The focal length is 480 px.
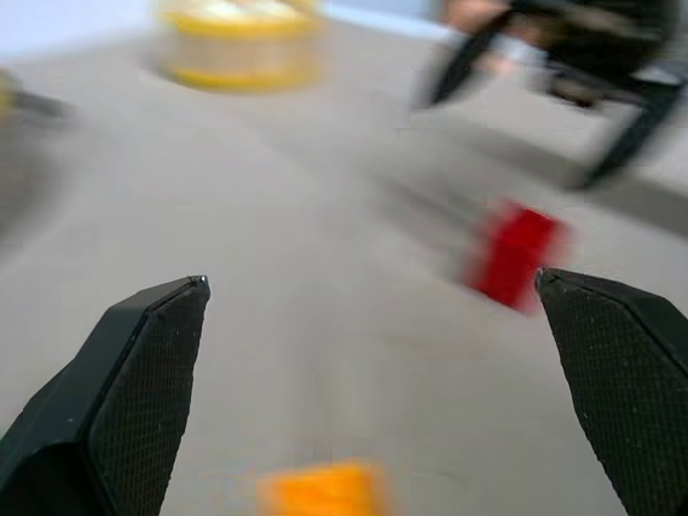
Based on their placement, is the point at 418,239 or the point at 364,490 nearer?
the point at 364,490

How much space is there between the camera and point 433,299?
0.248m

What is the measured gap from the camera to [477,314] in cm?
23.9

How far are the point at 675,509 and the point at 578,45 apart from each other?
0.208 m

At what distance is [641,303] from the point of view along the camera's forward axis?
75mm

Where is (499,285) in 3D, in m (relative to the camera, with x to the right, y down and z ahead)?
(0.078, 0.014, 0.240)

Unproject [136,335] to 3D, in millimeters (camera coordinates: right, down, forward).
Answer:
(-31, 11, 69)

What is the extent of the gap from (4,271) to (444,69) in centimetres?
25.7

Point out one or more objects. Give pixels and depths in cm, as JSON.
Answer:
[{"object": "red cube", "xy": [515, 253], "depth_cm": 22.6}, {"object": "yellow-orange cube", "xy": [322, 510], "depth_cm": 12.7}]

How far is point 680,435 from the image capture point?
6.2 cm

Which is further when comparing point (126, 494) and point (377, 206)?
point (377, 206)

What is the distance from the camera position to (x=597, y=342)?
8.1 centimetres

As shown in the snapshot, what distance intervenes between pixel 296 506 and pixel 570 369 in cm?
8.1

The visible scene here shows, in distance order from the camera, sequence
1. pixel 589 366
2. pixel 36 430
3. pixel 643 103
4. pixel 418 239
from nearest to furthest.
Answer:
1. pixel 36 430
2. pixel 589 366
3. pixel 643 103
4. pixel 418 239

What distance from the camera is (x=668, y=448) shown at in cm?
6.4

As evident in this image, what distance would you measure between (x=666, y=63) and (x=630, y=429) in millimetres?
191

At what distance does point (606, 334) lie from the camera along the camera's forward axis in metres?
0.079

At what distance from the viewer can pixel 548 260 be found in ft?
0.743
